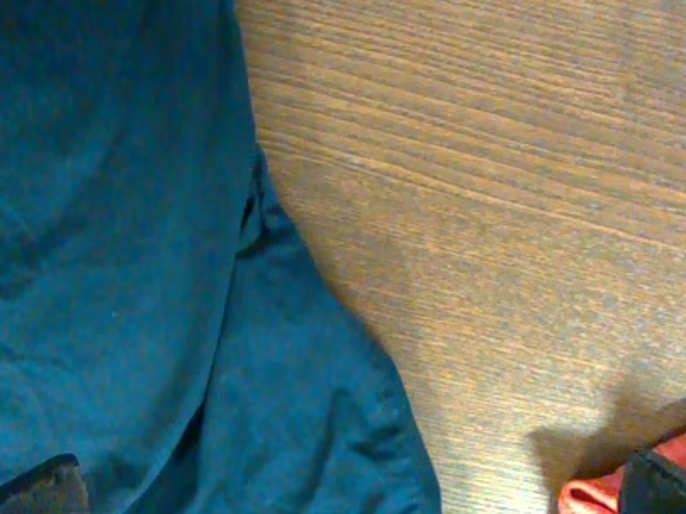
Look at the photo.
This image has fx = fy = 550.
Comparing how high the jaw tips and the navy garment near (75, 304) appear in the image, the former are lower.
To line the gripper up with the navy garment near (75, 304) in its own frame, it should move 0.106 m to the left and 0.025 m down.
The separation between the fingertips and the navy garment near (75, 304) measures 0.156 m.
